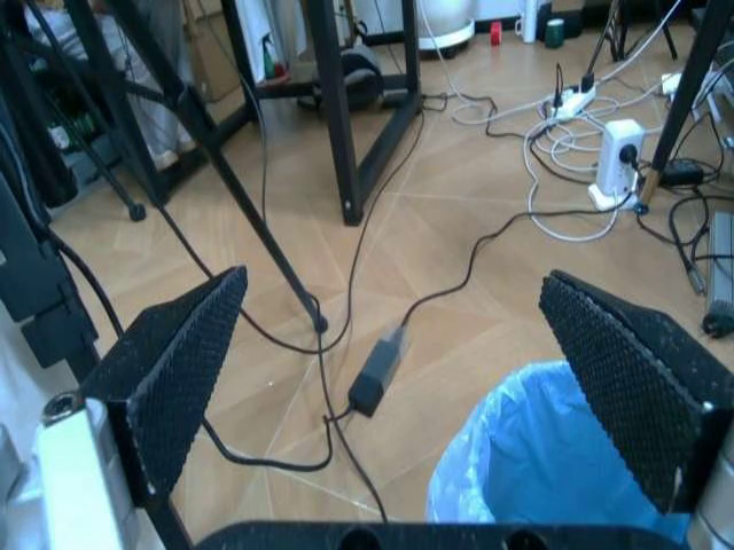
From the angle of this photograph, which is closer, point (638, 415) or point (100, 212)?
point (638, 415)

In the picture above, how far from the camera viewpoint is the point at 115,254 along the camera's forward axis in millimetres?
1322

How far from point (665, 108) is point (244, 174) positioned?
160.7 cm

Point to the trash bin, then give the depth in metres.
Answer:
[551, 458], 0.462 metres

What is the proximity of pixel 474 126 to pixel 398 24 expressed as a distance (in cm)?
136.5

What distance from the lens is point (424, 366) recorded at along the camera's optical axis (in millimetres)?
777

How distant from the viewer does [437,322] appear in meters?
0.847

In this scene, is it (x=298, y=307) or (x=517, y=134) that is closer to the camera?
(x=298, y=307)

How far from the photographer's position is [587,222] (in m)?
0.979

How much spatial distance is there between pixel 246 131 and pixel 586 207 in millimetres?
1605

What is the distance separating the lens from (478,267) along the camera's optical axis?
0.941m

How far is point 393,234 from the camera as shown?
3.625ft

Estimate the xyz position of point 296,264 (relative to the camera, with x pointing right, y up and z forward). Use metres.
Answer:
(-0.202, 0.030, 1.097)

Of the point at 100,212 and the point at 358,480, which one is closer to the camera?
the point at 358,480

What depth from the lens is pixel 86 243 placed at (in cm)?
142.7

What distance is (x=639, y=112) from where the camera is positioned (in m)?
1.312

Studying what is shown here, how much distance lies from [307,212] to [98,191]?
1183 mm

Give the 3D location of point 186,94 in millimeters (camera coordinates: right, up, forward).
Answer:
(-247, 190, 511)
